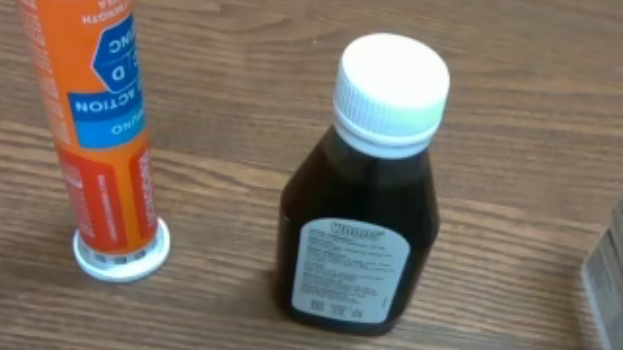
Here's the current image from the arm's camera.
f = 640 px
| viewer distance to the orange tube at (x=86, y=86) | 16.9 centimeters |
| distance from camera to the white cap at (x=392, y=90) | 15.9 centimeters |
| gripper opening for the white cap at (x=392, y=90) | 2.7 centimeters |
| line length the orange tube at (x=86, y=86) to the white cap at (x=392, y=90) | 8.3 centimeters |
